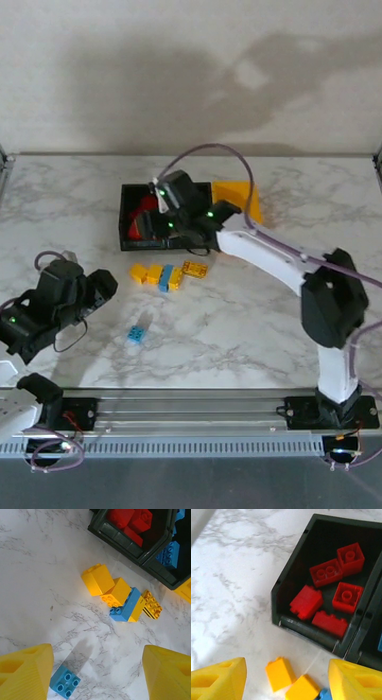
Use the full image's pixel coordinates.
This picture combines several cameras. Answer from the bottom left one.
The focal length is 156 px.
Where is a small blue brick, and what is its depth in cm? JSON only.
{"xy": [65, 682], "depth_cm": 21.2}
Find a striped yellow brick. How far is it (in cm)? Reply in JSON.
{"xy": [151, 604], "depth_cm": 31.9}
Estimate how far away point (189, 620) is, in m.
0.451
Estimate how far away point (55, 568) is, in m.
0.231
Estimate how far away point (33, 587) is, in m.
0.213
